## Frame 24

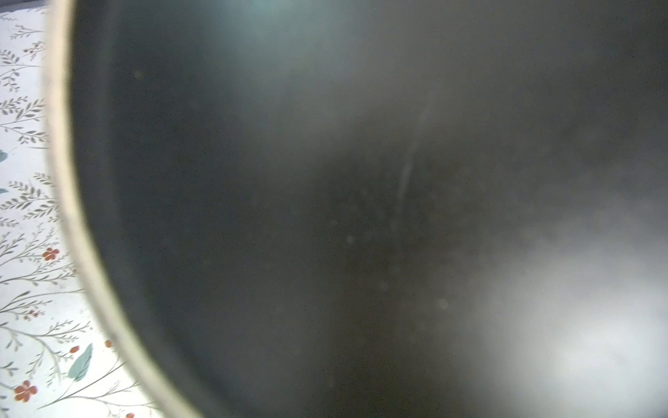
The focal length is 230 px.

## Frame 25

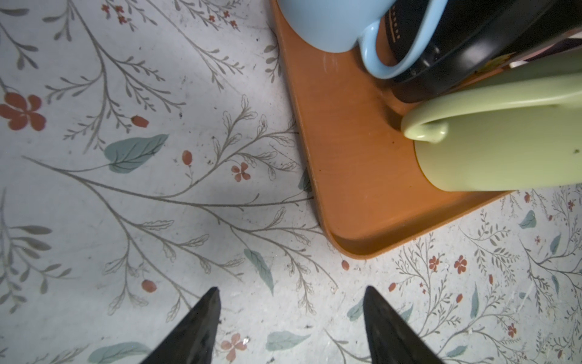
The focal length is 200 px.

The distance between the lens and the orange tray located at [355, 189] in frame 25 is 6.3 inches.
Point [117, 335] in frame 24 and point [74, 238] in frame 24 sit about 1.1 inches from each other.
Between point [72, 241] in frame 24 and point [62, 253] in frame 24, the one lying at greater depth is point [62, 253] in frame 24.
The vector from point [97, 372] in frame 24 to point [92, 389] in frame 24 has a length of 0.6 inches.
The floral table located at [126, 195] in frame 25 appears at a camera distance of 4.5 inches.
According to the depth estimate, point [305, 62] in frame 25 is 6.0 inches from the camera.
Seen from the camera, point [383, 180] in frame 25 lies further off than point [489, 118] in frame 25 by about 1.6 inches.
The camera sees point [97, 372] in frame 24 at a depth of 9.6 inches.
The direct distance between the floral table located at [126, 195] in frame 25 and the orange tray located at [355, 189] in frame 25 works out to 5.9 inches.
